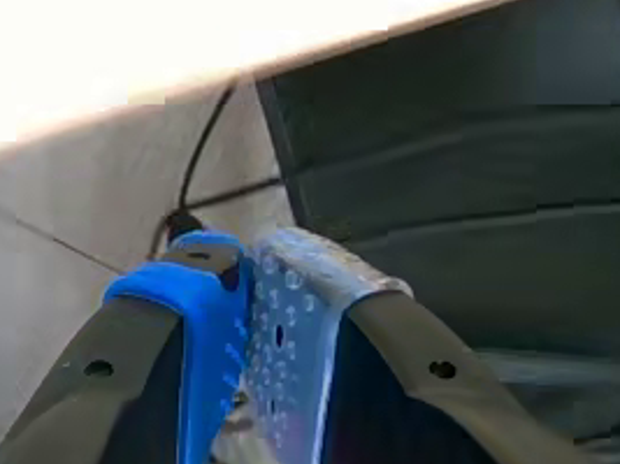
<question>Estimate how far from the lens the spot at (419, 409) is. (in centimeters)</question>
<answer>It's about 8.7 cm away.</answer>
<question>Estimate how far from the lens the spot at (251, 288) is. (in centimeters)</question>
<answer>It's about 12.3 cm away.</answer>
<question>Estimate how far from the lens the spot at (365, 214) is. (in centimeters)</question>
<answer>It's about 38.6 cm away.</answer>
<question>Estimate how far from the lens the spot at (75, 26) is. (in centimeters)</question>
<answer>It's about 12.9 cm away.</answer>
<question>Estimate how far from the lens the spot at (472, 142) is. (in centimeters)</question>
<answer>It's about 39.3 cm away.</answer>
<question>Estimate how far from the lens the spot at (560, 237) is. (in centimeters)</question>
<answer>It's about 40.3 cm away.</answer>
